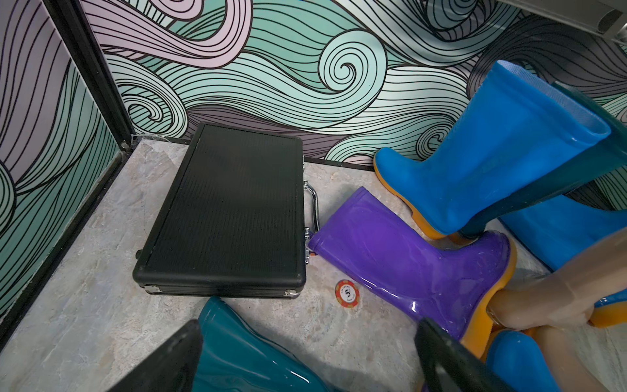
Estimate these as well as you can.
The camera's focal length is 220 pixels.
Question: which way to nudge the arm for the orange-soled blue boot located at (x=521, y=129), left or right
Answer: The orange-soled blue boot located at (x=521, y=129) lies to the gripper's right.

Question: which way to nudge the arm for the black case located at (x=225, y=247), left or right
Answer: The black case located at (x=225, y=247) lies to the gripper's left.

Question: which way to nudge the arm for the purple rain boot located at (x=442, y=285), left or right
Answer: The purple rain boot located at (x=442, y=285) lies to the gripper's right.

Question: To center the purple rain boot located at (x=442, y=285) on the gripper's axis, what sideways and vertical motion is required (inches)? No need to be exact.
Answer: The alignment correction needed for the purple rain boot located at (x=442, y=285) in gripper coordinates is 8 in to the right and 7 in down.

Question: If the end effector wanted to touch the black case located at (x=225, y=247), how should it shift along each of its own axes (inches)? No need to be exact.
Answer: Using the gripper's own axes, the move from the fingertips to the black case located at (x=225, y=247) is 4 in to the left, 4 in down and 7 in forward.

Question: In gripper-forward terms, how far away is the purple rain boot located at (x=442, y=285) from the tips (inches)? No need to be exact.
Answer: Along where the gripper points, the separation between its tips and the purple rain boot located at (x=442, y=285) is 7 in.

